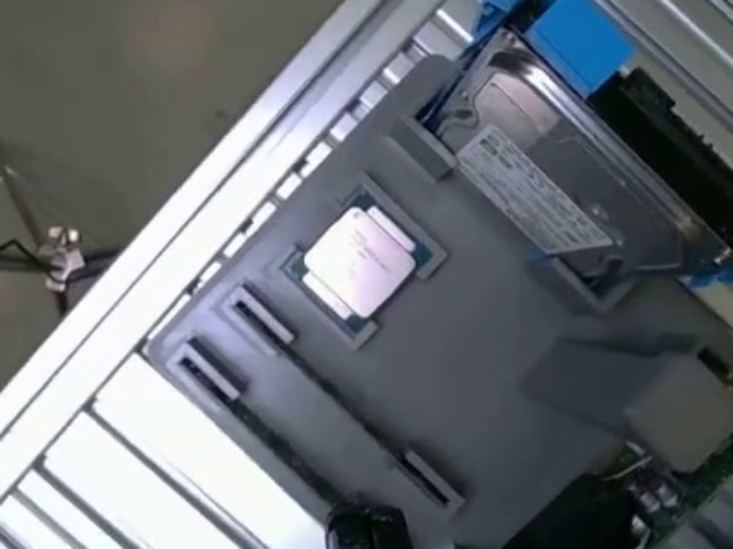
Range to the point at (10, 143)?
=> 116.2 cm
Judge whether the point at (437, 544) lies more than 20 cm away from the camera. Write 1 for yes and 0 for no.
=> 1
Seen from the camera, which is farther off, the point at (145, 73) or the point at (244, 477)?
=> the point at (145, 73)
